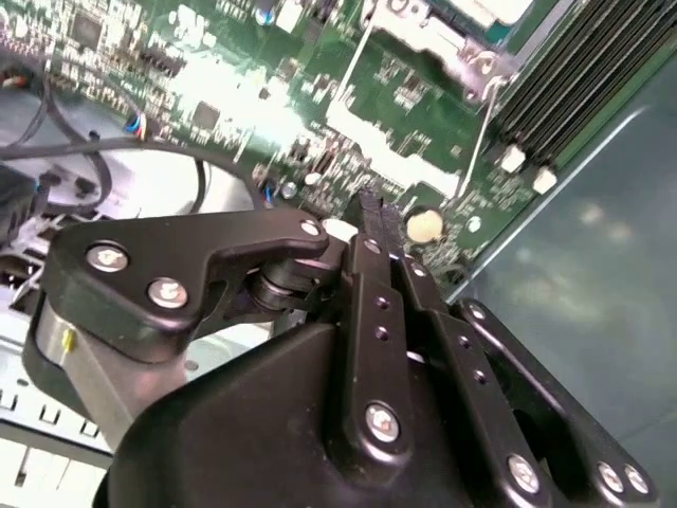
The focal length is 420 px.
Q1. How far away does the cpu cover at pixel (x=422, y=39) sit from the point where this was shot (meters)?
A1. approx. 0.174m

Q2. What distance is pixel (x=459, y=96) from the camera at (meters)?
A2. approx. 0.192m

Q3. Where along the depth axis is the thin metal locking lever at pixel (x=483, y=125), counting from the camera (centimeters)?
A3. approx. 19.8cm

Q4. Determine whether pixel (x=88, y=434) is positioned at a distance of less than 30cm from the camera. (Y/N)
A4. Y

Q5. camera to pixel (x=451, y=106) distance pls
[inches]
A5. approx. 7.6in

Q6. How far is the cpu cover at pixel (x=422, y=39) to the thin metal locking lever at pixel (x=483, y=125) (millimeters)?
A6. approx. 50mm

